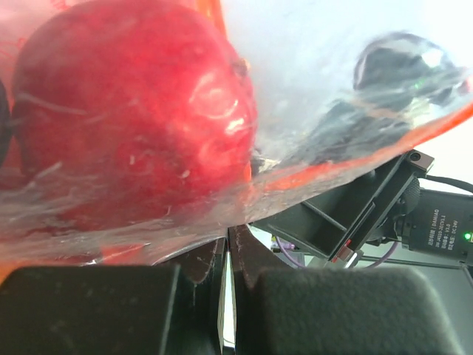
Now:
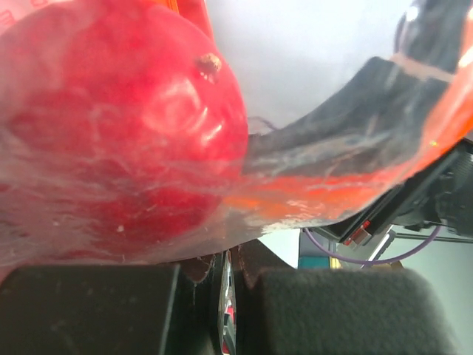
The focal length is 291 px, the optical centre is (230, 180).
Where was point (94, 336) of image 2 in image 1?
on the gripper
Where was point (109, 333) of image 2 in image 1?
on the gripper
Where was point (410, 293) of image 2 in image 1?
on the gripper
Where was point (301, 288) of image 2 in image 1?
on the gripper
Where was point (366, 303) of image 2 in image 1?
on the gripper
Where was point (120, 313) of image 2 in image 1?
on the gripper
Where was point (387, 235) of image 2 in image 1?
[355, 253]
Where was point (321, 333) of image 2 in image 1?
on the gripper
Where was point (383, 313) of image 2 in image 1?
on the gripper
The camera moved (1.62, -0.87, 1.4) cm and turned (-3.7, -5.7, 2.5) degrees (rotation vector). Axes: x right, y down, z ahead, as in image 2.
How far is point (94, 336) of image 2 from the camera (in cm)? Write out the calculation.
In image 1: it moves with the camera, so can't triangulate
Depth by eye ≈ 2.8 cm
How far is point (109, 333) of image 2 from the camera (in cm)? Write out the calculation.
In image 1: it moves with the camera, so can't triangulate
Depth by eye ≈ 2.8 cm
